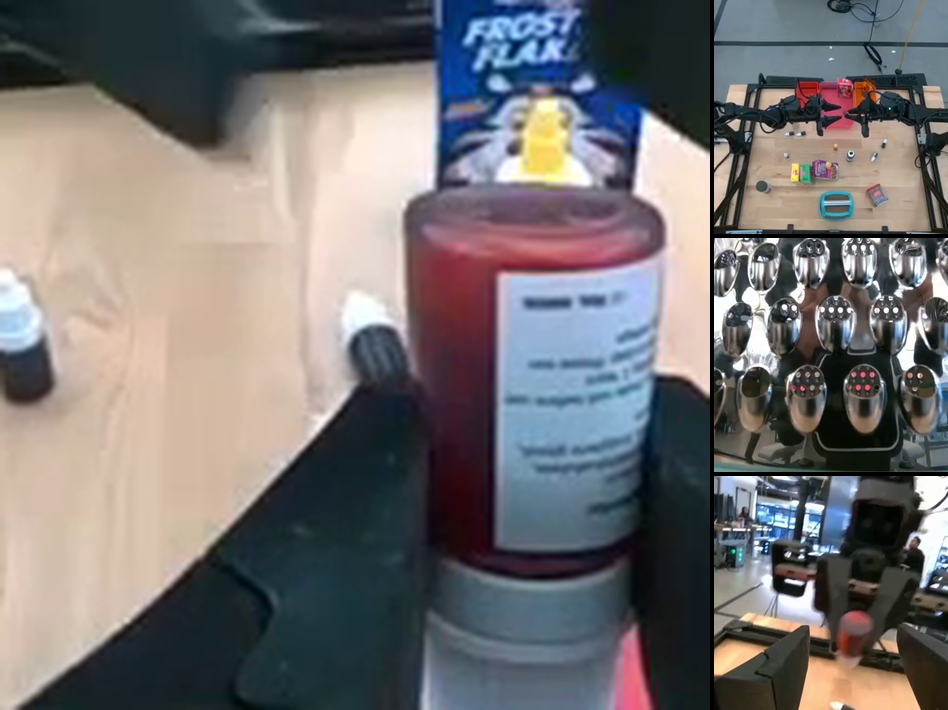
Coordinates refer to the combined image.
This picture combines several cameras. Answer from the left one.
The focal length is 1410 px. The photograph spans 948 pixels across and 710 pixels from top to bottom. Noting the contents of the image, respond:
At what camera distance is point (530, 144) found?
0.393 meters

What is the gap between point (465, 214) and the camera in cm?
9.8

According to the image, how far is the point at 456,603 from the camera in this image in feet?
0.330

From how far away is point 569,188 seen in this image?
10.3 centimetres

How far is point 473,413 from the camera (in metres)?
0.094

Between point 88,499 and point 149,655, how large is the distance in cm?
38.8

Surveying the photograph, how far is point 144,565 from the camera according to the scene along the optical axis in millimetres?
427

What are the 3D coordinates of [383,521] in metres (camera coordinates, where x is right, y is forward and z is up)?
(0.002, 0.080, -0.009)

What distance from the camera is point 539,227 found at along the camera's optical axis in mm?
95

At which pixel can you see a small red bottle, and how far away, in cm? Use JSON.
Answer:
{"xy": [525, 387], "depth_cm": 9.3}

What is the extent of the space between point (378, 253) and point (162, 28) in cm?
41.7

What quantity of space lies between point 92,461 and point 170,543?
0.045 metres

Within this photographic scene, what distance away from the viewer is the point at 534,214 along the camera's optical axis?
0.320 ft

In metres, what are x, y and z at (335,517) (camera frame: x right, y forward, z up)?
(-0.001, 0.081, -0.009)

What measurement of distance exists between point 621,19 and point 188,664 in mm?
111
